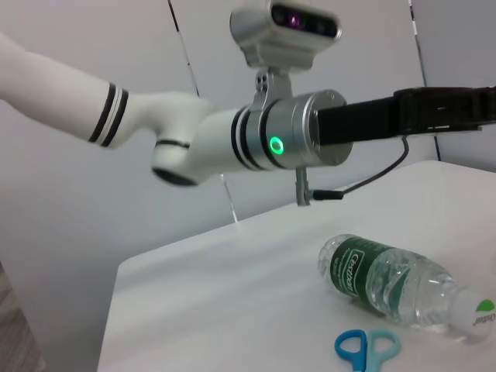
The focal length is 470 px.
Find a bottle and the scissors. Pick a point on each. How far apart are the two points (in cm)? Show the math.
Bottle: at (403, 283), depth: about 39.2 cm
Scissors: at (364, 349), depth: about 38.5 cm
Gap in the image plane: about 6.3 cm
Depth gap = 39.2 - 38.5 = 0.7 cm
Total distance = sqrt(gap in the image plane^2 + depth gap^2) = sqrt(6.3^2 + 0.7^2) = 6.3 cm
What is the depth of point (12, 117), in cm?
73.8
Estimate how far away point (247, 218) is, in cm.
83.6
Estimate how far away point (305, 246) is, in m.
0.64
